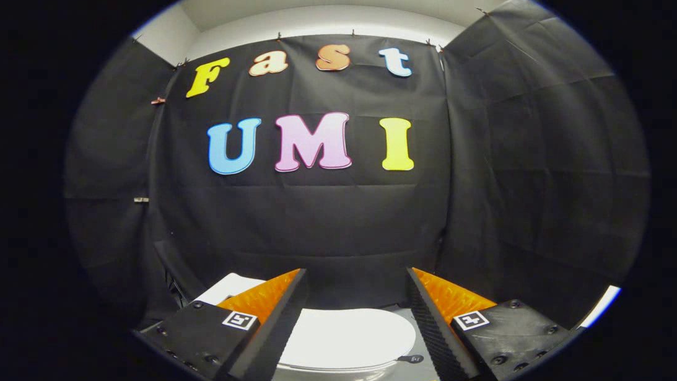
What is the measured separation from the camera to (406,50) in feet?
3.427

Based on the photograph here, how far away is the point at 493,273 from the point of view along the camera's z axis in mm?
669

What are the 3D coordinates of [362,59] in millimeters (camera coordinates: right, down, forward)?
(117, -929, 999)

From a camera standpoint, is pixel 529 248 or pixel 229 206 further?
pixel 229 206

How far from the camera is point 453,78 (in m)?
0.959

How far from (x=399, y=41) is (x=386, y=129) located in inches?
37.91

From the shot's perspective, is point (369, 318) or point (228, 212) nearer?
point (369, 318)

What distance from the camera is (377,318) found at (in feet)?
1.754

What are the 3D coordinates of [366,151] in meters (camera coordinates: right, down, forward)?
(0.128, -0.206, 0.911)

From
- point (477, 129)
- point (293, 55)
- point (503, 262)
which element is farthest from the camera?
point (293, 55)

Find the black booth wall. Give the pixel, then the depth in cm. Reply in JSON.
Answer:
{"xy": [305, 220], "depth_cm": 88.1}

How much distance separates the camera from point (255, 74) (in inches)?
37.15

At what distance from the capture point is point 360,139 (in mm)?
916

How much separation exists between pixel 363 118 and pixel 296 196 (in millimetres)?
530

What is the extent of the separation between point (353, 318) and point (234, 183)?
81.7 cm

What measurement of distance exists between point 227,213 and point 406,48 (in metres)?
1.644

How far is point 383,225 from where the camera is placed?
0.904 m

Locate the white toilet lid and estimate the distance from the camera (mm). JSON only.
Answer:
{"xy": [345, 338], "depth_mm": 440}

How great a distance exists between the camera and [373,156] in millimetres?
911
